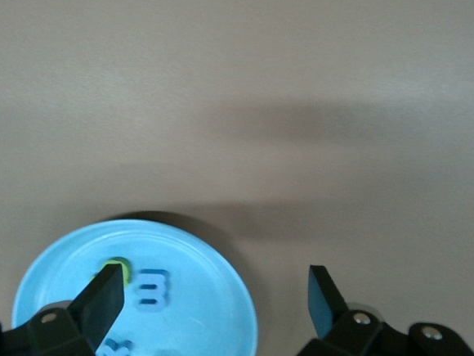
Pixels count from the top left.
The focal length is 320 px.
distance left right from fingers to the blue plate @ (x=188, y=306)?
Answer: Left: 32 mm
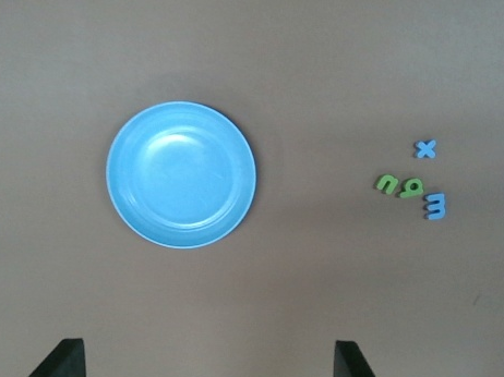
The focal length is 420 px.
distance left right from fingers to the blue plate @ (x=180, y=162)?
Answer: Left: 66 mm
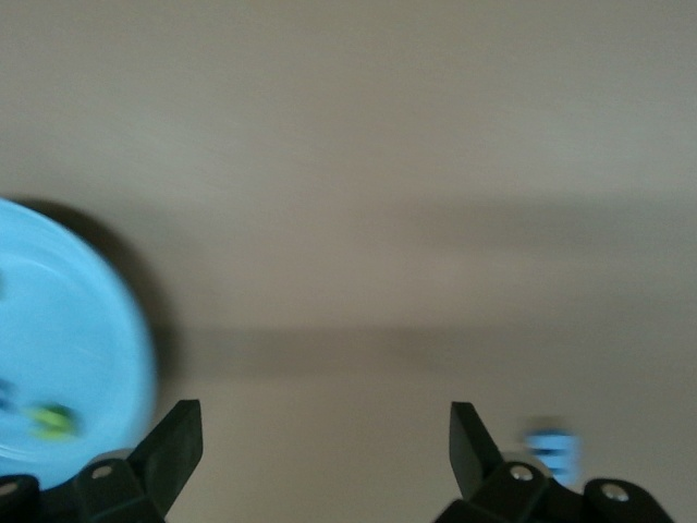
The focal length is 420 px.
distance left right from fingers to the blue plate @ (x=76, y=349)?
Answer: Left: 170 mm
